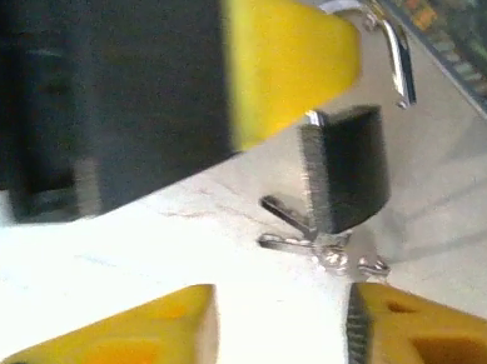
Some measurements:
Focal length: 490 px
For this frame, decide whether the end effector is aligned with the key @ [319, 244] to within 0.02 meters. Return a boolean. false
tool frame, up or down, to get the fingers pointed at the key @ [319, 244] Move the gripper down.
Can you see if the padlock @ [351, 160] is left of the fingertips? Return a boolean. false
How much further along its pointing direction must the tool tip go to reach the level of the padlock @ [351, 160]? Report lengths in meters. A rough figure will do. 0.04 meters or so.
